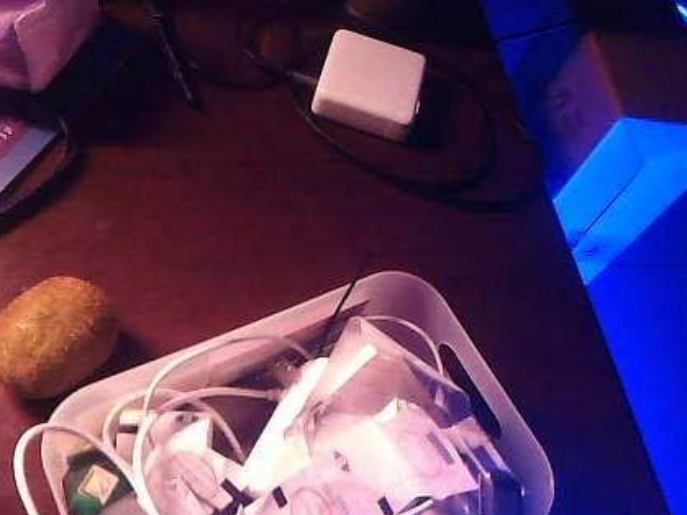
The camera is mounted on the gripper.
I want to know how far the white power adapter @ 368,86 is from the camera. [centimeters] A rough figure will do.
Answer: The white power adapter @ 368,86 sits about 58 centimeters away.
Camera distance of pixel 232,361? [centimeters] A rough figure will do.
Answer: About 40 centimeters from the camera.
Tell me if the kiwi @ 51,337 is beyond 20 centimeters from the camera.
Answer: Yes
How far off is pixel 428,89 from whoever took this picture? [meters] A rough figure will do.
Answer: Approximately 0.63 meters.
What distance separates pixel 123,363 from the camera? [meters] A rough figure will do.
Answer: 0.45 meters.
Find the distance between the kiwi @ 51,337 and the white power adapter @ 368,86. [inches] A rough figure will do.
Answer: approx 12 inches
